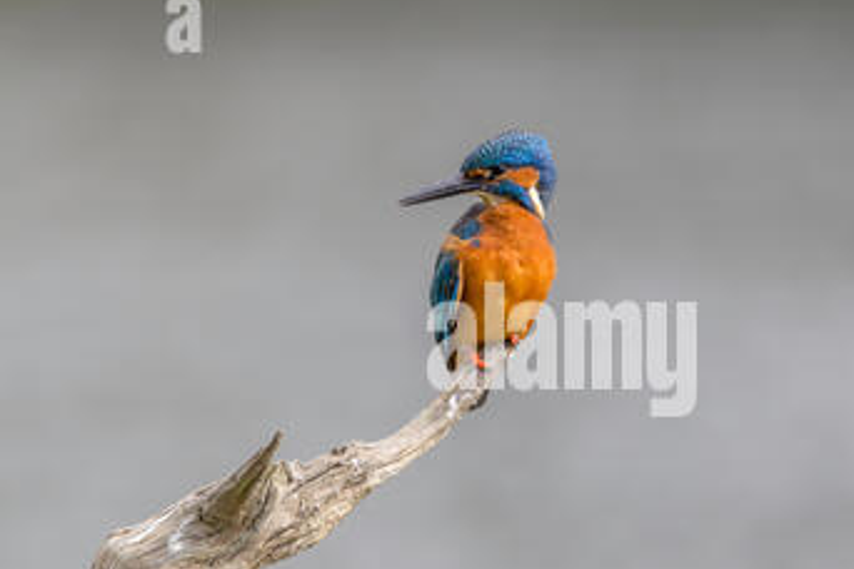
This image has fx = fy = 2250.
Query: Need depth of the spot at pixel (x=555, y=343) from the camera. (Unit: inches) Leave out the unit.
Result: 47.7
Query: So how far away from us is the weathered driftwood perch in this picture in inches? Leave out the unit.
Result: 37.0
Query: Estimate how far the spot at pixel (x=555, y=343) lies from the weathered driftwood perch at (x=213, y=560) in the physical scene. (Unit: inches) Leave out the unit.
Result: 12.7
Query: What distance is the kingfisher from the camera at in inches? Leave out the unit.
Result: 45.0
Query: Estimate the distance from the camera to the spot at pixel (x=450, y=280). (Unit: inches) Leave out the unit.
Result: 45.6
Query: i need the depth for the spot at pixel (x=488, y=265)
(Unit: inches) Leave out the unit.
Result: 45.0
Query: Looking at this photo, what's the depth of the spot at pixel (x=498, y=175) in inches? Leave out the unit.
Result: 44.9
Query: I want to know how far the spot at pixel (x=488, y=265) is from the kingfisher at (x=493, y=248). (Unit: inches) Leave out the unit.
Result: 0.4
